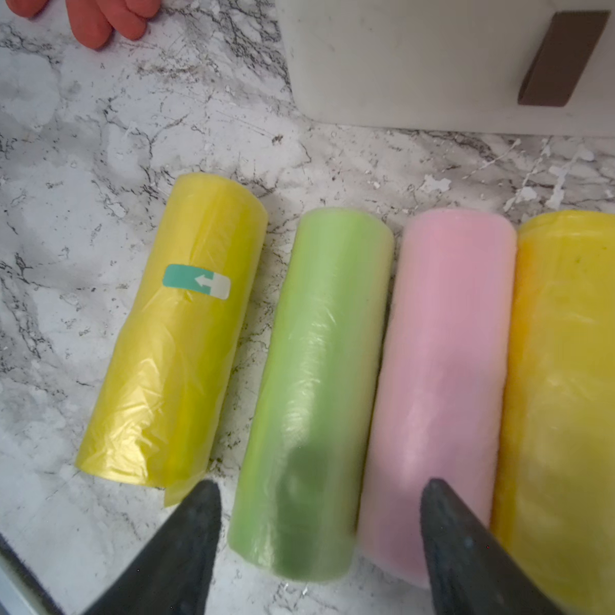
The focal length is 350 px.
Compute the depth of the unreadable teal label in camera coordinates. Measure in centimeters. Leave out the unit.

14.7

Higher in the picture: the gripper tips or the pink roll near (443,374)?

the pink roll near (443,374)

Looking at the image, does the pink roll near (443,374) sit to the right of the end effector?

yes

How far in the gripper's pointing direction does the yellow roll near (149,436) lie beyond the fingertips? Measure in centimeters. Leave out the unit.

3.4

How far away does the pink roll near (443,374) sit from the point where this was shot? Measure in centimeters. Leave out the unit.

12.7

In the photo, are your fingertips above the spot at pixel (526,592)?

yes

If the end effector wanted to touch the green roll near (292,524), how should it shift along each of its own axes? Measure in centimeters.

0.7 to the left; 2.9 down; 1.3 forward

